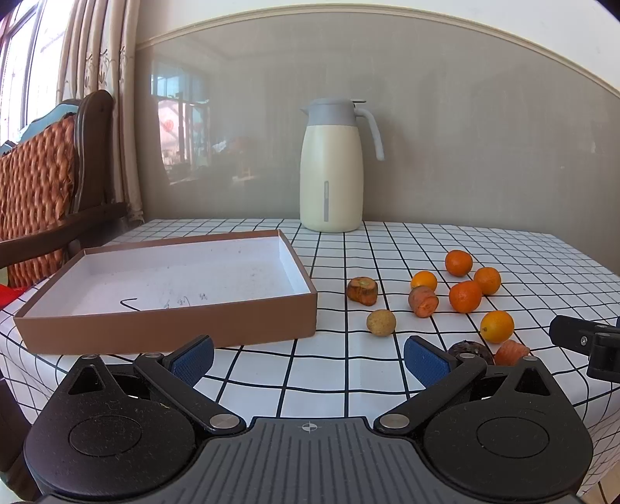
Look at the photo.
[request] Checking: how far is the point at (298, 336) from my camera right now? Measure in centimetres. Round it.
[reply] 26 cm
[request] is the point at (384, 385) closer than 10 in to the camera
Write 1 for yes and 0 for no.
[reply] 1
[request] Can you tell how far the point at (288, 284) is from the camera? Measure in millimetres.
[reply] 368 mm
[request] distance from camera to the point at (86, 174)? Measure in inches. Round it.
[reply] 22 in
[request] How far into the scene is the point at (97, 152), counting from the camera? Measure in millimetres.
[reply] 573 mm
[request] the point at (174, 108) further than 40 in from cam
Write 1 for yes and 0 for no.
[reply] 0
